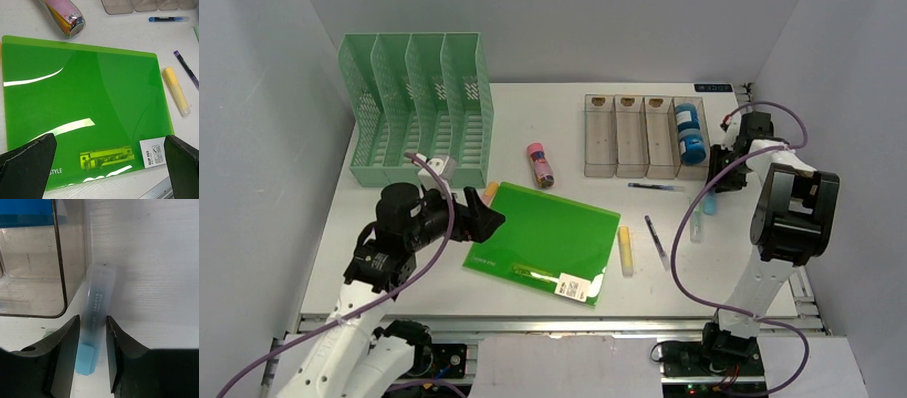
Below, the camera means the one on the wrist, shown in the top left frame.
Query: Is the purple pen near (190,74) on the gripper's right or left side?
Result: Right.
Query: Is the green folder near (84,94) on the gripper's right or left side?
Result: Left.
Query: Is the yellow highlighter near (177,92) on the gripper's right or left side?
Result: Right.
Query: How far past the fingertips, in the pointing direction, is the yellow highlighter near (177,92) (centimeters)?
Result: 24.8 cm.
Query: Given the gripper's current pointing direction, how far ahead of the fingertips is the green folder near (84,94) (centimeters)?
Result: 17.5 cm.
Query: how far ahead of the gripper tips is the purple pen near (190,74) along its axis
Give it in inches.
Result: 12.5 in.
